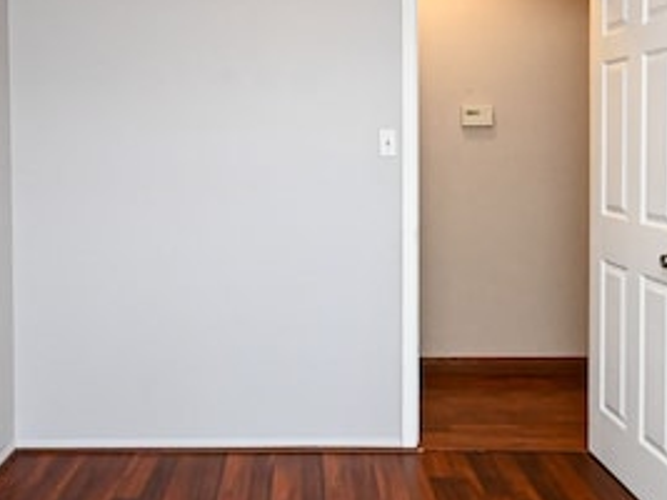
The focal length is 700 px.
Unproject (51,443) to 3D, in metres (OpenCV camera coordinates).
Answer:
(-1.21, 0.80, 3.06)

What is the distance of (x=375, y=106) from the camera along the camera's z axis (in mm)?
2881

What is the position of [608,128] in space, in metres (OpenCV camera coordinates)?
(1.07, -0.49, 2.76)

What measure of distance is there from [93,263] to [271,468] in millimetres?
1109

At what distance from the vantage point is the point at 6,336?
2890mm

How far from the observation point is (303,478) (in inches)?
113

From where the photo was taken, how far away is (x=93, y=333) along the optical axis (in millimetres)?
2991

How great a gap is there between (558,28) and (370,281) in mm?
1860

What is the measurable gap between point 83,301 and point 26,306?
24 centimetres

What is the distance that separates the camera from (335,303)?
3.01 m

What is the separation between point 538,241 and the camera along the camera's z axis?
3956 mm

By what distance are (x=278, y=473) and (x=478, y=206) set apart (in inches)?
71.6

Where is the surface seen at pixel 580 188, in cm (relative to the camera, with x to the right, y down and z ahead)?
(135, -36, 391)

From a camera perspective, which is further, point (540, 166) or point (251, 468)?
point (540, 166)

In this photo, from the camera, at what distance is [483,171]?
387 centimetres

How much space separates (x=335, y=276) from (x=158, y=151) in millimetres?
913

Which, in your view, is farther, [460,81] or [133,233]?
[460,81]

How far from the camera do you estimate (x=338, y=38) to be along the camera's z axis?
283cm

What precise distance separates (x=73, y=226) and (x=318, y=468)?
1411mm

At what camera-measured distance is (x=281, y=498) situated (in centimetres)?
272
